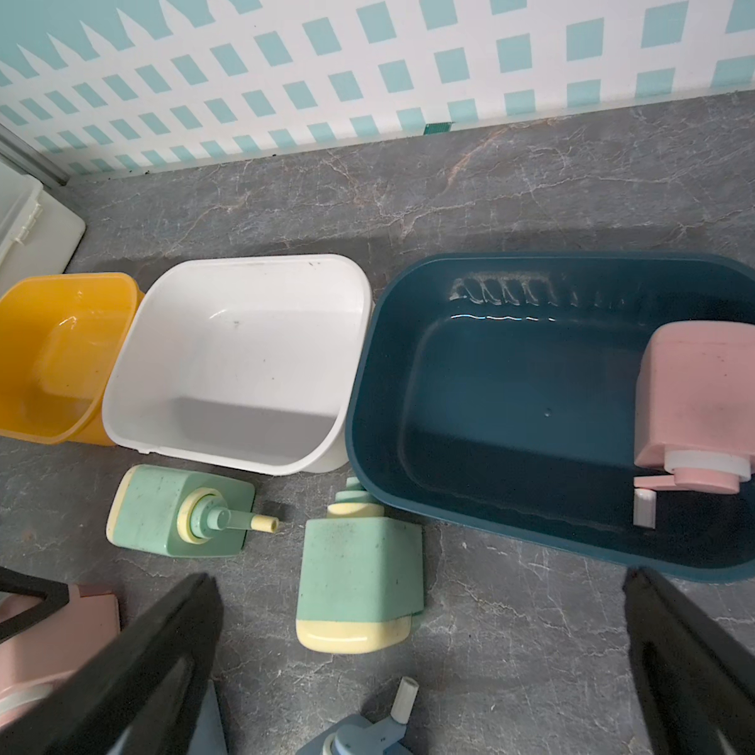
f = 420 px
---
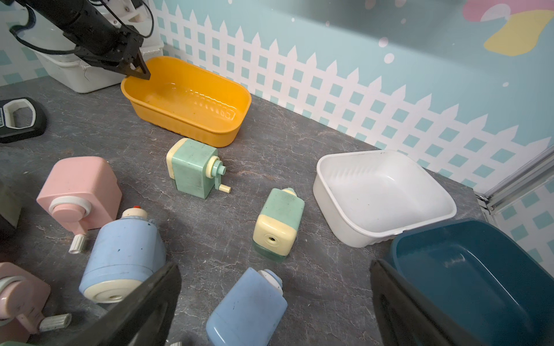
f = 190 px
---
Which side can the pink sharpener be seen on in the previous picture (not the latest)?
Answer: right
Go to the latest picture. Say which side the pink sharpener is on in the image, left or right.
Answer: left
